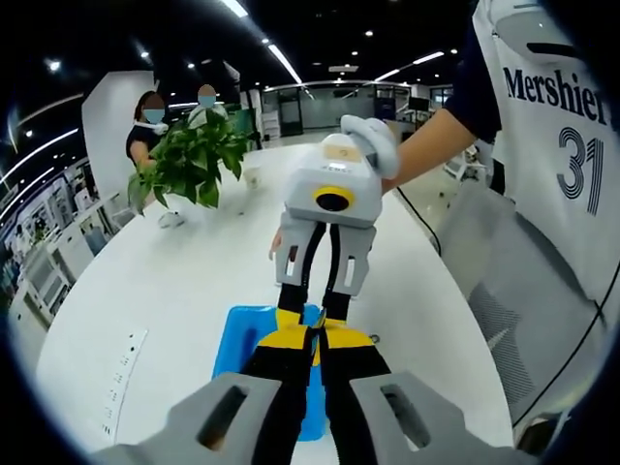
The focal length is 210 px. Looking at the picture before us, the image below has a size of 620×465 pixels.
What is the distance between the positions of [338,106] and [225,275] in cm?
632.3

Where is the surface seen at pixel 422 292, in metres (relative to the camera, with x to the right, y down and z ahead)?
(0.185, 0.100, 0.298)

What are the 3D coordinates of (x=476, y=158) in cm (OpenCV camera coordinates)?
(166.8, -76.0, 148.3)

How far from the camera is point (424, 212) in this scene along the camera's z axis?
1.936m

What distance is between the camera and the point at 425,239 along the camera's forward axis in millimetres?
409

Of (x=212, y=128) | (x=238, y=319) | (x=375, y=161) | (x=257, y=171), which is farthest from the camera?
(x=257, y=171)

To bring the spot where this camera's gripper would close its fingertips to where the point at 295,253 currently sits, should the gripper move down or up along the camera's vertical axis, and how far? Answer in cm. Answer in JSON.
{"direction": "up", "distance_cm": 4.1}

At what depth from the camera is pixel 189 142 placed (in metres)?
0.428

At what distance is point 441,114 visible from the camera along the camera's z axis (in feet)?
0.771

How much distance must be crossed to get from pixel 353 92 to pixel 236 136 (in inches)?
241.14

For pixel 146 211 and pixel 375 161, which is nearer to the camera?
pixel 375 161

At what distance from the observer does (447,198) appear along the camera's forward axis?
84.18 inches

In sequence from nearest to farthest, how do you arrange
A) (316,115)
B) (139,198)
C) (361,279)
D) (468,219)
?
(361,279), (468,219), (139,198), (316,115)

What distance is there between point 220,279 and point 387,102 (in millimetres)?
6559

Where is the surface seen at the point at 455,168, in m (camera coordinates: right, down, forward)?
(1.508, -0.683, 1.689)

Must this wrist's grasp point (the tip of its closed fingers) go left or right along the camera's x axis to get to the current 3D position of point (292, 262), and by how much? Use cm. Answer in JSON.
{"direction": "left", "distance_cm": 2.1}

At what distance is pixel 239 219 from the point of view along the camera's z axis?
0.574 m

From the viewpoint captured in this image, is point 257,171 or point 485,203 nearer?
point 485,203

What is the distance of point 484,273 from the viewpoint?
0.858 ft

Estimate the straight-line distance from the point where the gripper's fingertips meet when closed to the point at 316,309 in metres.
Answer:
0.131

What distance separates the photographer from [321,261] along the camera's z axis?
0.395 metres

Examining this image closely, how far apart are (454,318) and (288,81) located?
6617mm

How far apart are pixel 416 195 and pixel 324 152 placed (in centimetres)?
257.7

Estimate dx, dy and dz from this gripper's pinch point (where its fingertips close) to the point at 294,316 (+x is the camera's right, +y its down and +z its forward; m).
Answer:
(-0.019, 0.009, 0.040)

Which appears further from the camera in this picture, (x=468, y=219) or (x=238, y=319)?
(x=468, y=219)

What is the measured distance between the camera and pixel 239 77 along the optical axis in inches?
54.83

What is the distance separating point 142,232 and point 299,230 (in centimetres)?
77.4
